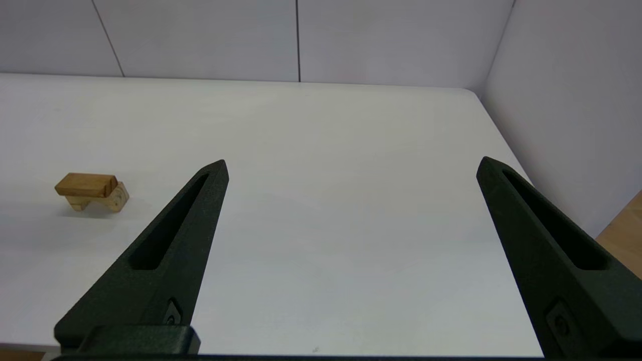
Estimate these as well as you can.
How long would a straight line from the surface at x=354, y=293 to the surface at x=445, y=67 be? (Unit: centimetres) Answer: ~51.1 cm.
In this picture, how far from the camera is the surface at x=527, y=296? (Unit: centimetres) Answer: ~9.0 cm.
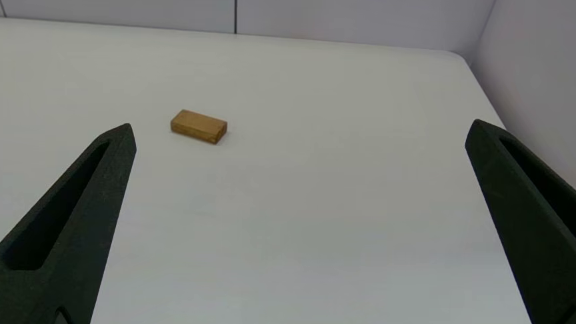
How long would a straight line from the surface at x=254, y=91 to the surface at x=23, y=34 be? (Unit: centimetres) Answer: ~38.9 cm.
In this picture, how far from the camera is the surface at x=254, y=91? (Unit: centimetres) Answer: ~55.8 cm.
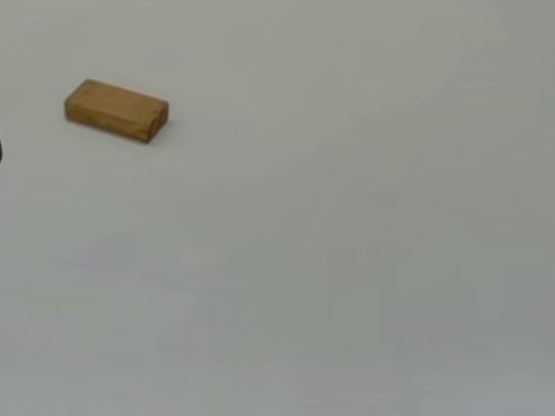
How long would a straight line from the surface at x=415, y=177 to the surface at x=3, y=0 be? (Unit: centimetres) Answer: ~34.0 cm.
In this picture, how far from the camera is the surface at x=509, y=110? (Unit: centimetres) Answer: ~52.3 cm.
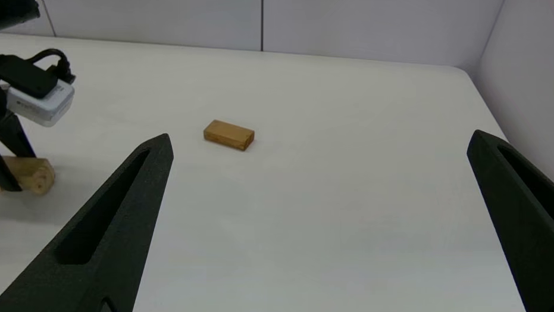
How long would a straight line from the surface at x=253, y=69 to the surface at x=224, y=105 be? (Unit: centimetres) Answer: ~11.8 cm.
In this picture, how far from the camera is the surface at x=253, y=69? (Unit: centimetres) Answer: ~64.2 cm.
